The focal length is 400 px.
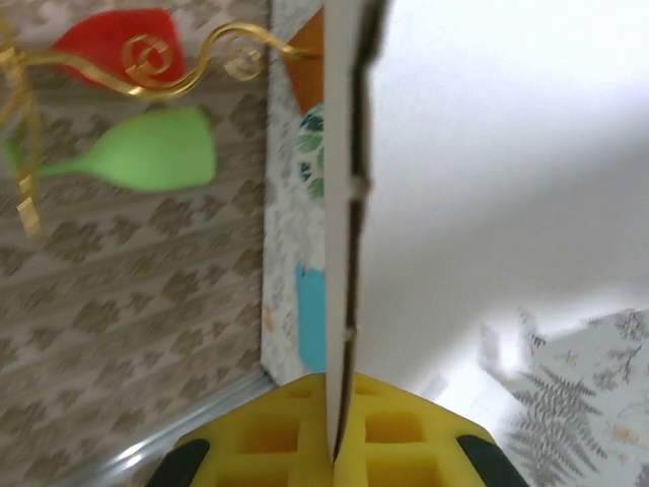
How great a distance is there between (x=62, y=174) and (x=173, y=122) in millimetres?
200

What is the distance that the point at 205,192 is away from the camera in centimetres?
62.2

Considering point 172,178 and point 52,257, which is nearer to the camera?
point 172,178

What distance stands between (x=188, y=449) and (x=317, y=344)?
64.1 centimetres

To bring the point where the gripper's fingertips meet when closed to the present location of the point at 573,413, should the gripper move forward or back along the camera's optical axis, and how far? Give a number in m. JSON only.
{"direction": "forward", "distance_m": 0.278}

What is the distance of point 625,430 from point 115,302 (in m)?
0.657

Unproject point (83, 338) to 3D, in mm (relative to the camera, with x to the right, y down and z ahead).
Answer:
(-380, 148, 610)

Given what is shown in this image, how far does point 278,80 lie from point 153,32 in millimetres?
208

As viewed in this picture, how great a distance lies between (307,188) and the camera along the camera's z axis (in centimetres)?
49.4

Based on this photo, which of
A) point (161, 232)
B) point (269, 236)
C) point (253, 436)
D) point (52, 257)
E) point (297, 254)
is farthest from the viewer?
point (269, 236)

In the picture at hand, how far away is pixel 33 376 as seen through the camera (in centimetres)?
58.6

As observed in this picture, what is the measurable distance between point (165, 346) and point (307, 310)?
0.924 ft

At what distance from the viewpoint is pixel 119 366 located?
0.684 meters

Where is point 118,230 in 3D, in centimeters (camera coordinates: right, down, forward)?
(-29.9, -1.8, 56.1)

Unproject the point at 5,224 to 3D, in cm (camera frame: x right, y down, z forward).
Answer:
(-38.3, -2.2, 46.6)

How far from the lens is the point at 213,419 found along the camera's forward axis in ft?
2.881

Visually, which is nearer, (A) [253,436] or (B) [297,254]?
(A) [253,436]

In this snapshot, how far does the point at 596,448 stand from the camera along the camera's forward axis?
0.365 meters

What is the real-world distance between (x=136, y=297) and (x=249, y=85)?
37.9cm

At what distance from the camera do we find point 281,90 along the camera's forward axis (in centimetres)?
56.5

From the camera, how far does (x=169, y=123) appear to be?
38.2 centimetres

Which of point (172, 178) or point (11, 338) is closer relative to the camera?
point (172, 178)

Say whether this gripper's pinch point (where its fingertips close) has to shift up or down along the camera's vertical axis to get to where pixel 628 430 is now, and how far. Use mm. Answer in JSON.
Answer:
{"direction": "down", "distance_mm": 126}

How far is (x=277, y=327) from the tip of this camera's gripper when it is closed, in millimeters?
733

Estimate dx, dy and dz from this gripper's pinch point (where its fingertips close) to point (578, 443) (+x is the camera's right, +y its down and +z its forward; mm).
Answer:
(241, 158, 284)

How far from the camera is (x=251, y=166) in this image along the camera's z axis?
0.656 m

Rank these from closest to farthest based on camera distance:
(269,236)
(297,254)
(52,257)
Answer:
(52,257)
(297,254)
(269,236)
